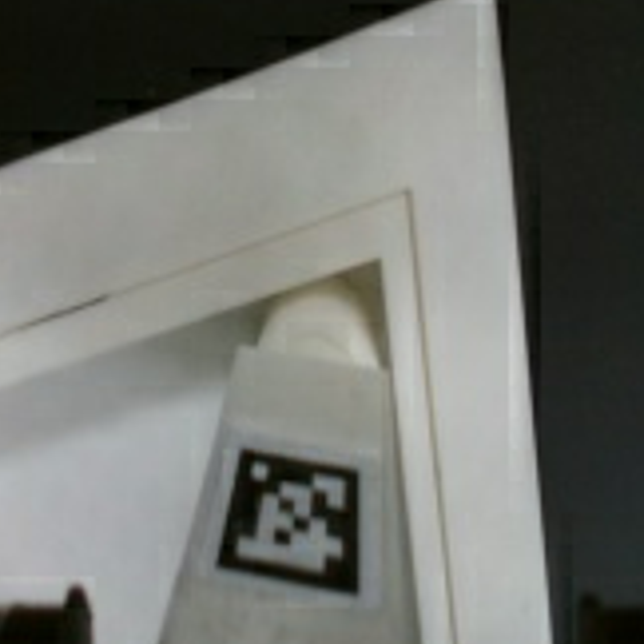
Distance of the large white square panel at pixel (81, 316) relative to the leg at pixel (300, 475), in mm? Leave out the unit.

64

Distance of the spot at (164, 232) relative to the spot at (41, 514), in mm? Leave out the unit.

68

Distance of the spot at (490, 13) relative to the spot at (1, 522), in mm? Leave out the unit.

145

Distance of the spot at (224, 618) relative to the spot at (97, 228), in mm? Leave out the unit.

74

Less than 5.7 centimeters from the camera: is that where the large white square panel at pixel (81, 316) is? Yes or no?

No

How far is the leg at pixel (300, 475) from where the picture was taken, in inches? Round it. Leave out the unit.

4

